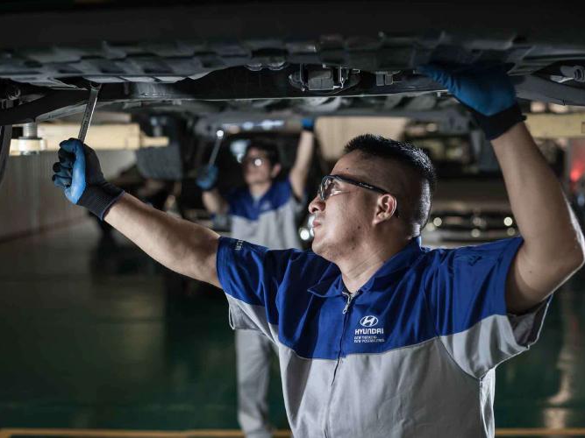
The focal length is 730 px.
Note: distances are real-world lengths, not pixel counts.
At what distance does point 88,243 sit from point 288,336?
9836 mm

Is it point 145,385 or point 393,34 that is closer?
point 393,34

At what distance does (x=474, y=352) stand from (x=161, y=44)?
1.02m

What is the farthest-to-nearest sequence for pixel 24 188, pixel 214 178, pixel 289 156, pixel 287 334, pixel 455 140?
pixel 24 188 → pixel 455 140 → pixel 289 156 → pixel 214 178 → pixel 287 334

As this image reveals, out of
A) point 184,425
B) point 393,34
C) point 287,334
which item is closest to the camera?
point 393,34

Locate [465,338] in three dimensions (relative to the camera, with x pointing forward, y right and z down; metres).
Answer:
(1.75, 0.41, 0.29)

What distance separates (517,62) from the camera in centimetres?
157

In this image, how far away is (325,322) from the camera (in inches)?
78.4

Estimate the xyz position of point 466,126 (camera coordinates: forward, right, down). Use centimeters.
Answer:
(412, 98, -52)

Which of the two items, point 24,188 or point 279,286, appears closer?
point 279,286

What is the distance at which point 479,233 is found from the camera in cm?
686

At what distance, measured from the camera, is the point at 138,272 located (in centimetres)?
882

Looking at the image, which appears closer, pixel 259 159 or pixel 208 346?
pixel 259 159

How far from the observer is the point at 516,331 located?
1661 mm

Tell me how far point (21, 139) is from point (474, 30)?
1855 mm

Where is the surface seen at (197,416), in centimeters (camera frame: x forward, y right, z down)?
(431, -56, 117)

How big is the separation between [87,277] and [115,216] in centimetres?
681

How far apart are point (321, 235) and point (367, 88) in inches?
18.8

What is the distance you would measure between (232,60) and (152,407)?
330 centimetres

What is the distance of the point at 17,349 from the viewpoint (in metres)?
5.73

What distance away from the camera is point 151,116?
4.35 metres

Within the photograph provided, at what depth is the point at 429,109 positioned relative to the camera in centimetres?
386

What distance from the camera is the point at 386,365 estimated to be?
1831 millimetres
